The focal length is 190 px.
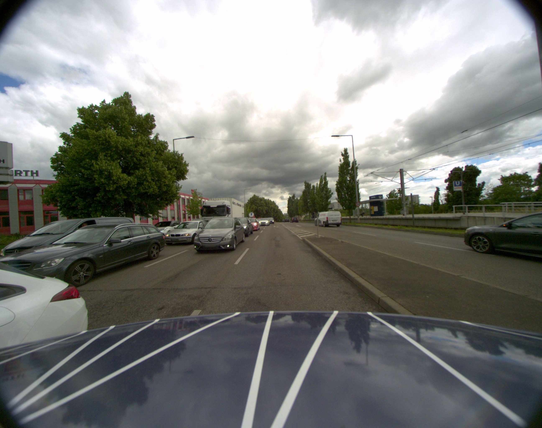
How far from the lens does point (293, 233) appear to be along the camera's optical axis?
16.9 m

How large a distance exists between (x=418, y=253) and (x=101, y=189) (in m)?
18.2

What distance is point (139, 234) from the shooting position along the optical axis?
6.90 metres

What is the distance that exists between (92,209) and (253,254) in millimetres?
12743

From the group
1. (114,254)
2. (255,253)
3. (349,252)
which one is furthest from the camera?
(255,253)

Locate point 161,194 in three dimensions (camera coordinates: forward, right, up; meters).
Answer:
(16.16, -9.36, 1.81)

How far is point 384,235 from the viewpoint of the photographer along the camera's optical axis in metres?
13.0

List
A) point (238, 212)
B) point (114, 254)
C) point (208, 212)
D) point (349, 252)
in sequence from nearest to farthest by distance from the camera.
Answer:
point (114, 254), point (349, 252), point (208, 212), point (238, 212)

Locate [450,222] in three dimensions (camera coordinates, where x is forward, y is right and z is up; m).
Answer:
(17.70, 16.61, -0.61)

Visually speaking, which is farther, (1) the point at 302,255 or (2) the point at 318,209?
(2) the point at 318,209

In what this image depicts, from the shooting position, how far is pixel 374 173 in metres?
25.6

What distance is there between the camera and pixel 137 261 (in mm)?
6528

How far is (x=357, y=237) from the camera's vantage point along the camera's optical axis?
12359 mm

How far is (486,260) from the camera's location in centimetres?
616

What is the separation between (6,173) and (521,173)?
98.0 meters

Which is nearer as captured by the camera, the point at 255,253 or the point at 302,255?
the point at 302,255

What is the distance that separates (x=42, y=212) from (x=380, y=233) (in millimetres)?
40239

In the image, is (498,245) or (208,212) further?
(208,212)

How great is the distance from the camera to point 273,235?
16221mm

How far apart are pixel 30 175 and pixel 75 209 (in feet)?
72.0

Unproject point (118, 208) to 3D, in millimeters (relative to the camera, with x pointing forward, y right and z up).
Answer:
(18035, -14533, 761)

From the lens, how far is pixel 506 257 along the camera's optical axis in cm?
579

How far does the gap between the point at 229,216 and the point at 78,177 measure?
37.1ft
